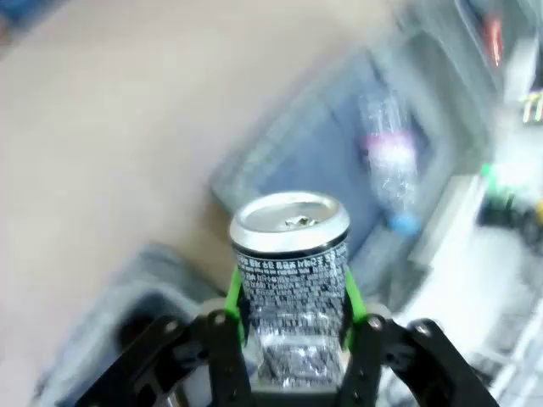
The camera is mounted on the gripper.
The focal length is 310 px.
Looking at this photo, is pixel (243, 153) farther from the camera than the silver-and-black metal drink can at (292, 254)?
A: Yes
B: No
A: Yes
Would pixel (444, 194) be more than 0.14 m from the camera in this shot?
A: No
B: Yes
B: Yes
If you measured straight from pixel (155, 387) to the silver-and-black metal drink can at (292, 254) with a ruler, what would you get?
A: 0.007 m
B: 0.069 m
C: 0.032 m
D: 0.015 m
B: 0.069 m
